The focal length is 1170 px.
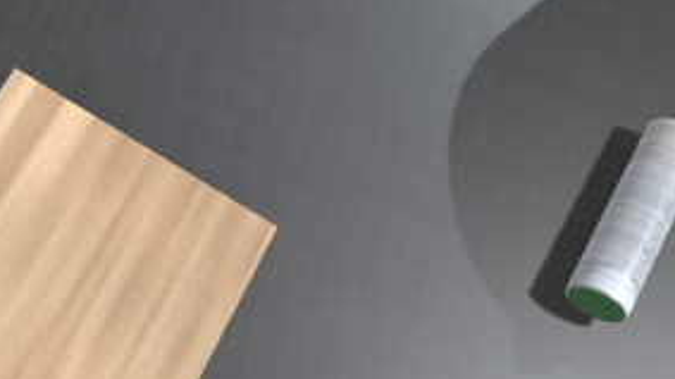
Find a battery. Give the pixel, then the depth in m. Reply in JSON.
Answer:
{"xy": [638, 220], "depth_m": 0.277}

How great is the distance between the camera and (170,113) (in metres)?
0.26

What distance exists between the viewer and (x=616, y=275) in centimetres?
27.1

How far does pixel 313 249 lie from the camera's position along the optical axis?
261 mm

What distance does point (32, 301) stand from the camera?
205mm

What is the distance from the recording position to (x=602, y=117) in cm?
29.8

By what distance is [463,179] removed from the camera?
0.917 ft

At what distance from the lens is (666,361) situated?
286 mm

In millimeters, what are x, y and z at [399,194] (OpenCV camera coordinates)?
(14, 1, 272)

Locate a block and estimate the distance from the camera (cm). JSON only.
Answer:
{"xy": [15, 339], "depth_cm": 20.3}

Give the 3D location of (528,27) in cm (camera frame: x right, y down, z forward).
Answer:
(4.7, -4.0, 29.7)

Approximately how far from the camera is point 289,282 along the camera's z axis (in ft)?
0.84
